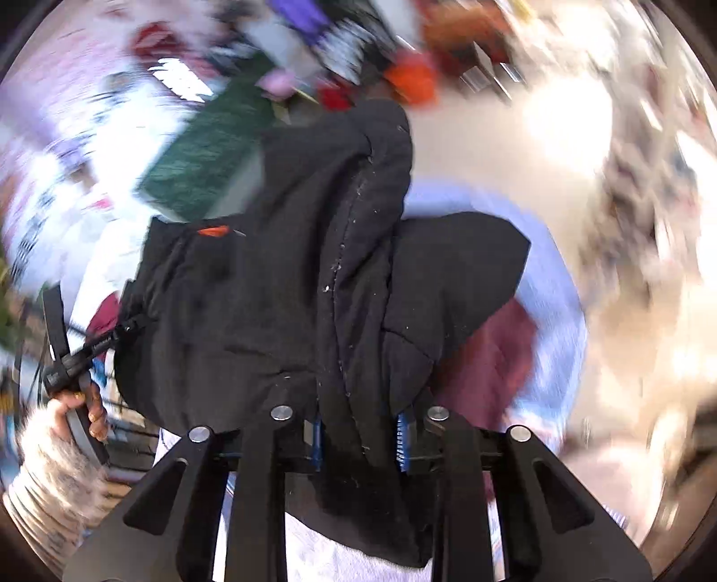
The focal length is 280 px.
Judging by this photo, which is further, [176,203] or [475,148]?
[176,203]

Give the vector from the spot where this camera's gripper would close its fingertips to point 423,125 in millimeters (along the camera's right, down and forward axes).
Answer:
(421, -1152, 1417)

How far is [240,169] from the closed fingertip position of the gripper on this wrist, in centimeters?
244.8

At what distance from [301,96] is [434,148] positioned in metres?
1.696

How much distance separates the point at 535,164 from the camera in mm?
1091

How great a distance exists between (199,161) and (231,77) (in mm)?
926

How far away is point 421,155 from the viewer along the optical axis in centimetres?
144.4

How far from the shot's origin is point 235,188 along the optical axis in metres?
1.937

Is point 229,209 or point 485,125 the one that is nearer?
point 485,125

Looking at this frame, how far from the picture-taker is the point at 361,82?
1.493 meters

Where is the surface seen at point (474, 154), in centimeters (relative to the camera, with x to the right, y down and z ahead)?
(63.3, -76.4, 128.4)

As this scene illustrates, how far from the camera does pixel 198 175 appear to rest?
1.944 m

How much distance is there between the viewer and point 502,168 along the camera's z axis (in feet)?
3.860

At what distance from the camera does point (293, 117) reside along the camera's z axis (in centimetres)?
199.5

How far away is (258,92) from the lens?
6.694 feet

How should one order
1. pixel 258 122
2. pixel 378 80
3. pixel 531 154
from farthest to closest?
1. pixel 258 122
2. pixel 378 80
3. pixel 531 154

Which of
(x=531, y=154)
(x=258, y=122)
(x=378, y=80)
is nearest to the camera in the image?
(x=531, y=154)

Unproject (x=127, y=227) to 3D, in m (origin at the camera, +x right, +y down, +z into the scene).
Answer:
(-1.490, -0.422, 1.254)

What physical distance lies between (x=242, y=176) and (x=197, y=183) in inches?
17.91

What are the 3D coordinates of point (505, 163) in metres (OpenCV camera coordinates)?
(0.762, -0.680, 1.176)

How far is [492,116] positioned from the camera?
52.57 inches

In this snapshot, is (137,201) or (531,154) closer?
(531,154)

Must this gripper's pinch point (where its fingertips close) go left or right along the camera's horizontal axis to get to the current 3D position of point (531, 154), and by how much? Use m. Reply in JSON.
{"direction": "right", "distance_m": 0.917}

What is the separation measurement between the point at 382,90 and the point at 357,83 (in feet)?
0.938

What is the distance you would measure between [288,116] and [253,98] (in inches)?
18.27

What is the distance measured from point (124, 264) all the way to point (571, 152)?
277.4 centimetres
